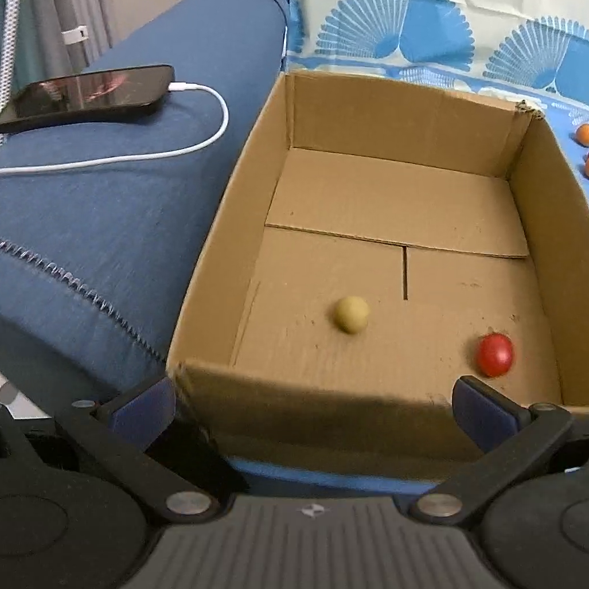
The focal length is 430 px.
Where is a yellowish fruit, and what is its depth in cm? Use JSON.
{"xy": [351, 310], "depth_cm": 32.6}
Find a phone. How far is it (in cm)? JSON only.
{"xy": [119, 93], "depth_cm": 29.6}
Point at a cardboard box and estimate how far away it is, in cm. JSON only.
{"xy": [441, 207], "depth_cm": 43.3}
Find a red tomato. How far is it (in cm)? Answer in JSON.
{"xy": [495, 349], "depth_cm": 29.9}
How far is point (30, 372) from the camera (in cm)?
24.4
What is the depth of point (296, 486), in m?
0.287
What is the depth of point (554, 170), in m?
0.355
